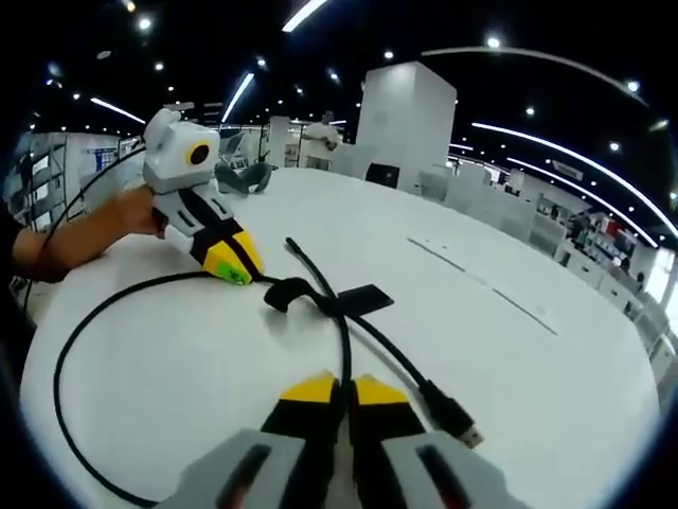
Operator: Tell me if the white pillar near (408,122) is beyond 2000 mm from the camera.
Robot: yes
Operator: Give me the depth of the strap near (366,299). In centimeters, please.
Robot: ~21.4 cm
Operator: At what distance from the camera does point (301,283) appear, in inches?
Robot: ~6.9 in
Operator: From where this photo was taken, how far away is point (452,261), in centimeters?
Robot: ~34.0 cm
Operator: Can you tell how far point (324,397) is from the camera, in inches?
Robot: ~3.3 in
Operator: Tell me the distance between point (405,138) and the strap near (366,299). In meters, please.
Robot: ~3.074 m
